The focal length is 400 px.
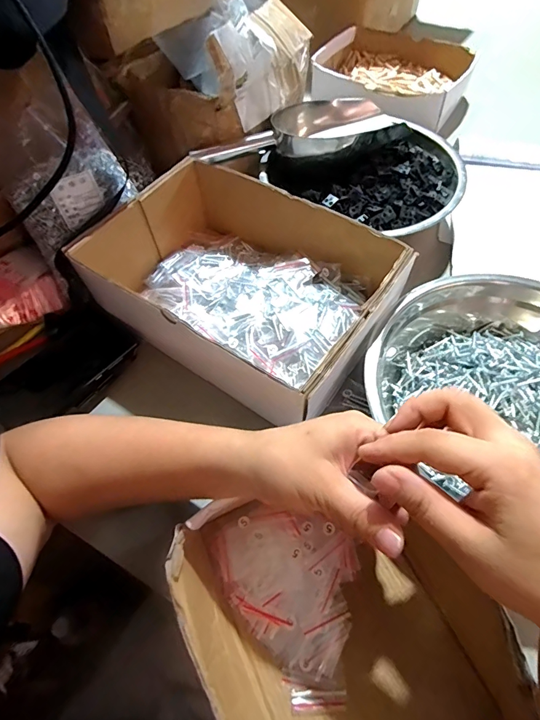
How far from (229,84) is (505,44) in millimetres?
698

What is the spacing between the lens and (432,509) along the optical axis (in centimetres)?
20.4

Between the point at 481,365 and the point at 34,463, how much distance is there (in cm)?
40.4

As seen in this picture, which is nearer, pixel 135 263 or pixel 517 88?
pixel 135 263

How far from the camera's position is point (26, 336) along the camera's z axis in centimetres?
45.4

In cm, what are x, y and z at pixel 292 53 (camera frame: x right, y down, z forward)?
(2.8, -38.6, 50.0)

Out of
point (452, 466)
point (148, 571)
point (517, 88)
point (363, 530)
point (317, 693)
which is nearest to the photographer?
point (452, 466)

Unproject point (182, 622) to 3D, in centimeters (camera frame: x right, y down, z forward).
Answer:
(-5.8, 17.5, 26.5)

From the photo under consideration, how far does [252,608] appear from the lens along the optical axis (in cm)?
30.9

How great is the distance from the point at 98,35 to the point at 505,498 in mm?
609

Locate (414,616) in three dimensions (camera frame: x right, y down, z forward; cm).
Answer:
(11.2, 19.9, 30.8)

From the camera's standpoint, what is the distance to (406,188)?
46.9 centimetres

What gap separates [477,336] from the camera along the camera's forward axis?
1.358ft

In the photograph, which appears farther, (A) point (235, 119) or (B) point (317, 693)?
(A) point (235, 119)

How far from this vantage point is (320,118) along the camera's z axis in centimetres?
53.2

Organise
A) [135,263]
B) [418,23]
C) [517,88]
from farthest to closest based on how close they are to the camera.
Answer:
[418,23] > [517,88] > [135,263]

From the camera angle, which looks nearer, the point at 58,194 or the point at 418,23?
the point at 58,194

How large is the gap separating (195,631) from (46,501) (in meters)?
0.143

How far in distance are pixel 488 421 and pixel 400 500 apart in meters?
0.064

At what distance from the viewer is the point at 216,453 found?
0.270m

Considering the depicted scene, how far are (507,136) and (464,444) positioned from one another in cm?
66.0

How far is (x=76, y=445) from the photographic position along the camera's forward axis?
301mm

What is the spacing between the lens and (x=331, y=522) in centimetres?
33.3
